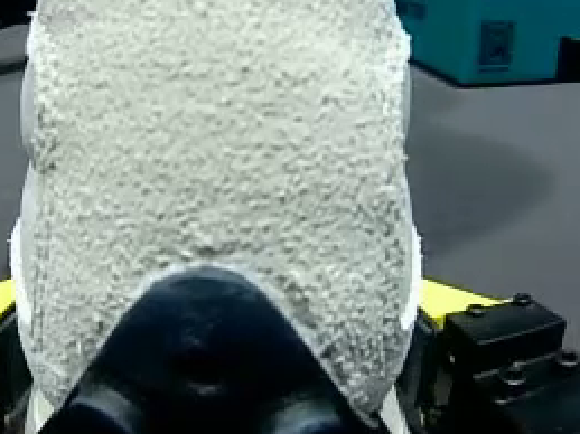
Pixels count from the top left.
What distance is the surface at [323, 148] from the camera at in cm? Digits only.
6.7
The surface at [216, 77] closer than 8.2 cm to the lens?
yep
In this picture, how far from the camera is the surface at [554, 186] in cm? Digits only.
23.8
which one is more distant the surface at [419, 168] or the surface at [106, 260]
surface at [419, 168]
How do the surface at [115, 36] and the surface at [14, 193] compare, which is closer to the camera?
surface at [115, 36]
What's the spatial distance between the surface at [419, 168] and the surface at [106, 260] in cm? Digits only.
22.3
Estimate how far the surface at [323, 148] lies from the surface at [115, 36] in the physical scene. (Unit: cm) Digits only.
3.4
